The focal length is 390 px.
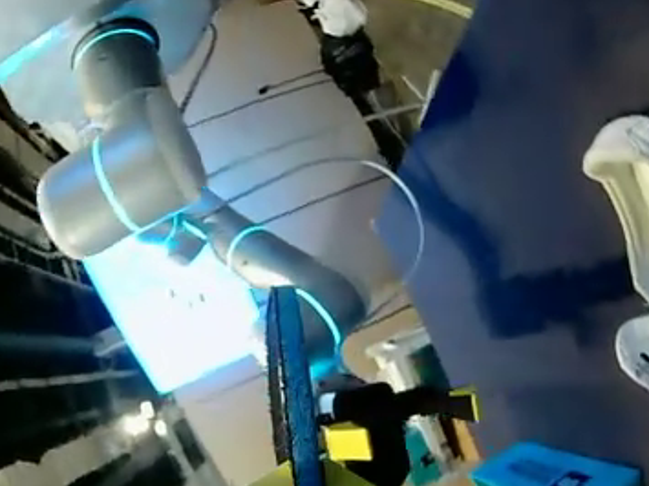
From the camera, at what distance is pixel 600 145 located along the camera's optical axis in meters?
0.222

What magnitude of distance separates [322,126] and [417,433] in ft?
6.221

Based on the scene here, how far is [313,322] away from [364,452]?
0.278 meters

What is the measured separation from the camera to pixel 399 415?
328 millimetres

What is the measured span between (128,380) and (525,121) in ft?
22.140

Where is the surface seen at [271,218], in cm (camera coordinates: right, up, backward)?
(-30.9, 14.9, -226.3)

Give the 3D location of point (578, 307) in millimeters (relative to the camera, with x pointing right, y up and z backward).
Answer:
(340, -71, -431)

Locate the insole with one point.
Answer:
[287,384]

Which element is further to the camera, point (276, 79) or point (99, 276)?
point (276, 79)

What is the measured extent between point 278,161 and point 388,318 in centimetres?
117.0

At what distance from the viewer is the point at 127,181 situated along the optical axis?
34.6 centimetres

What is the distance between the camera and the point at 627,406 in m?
0.360

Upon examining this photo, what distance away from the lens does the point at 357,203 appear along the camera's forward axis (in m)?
2.350

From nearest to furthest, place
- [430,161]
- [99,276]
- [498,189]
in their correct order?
[498,189]
[430,161]
[99,276]

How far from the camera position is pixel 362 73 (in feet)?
7.396

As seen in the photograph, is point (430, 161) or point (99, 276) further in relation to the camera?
point (99, 276)

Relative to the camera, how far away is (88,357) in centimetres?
508.2

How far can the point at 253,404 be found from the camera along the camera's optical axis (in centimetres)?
214.8
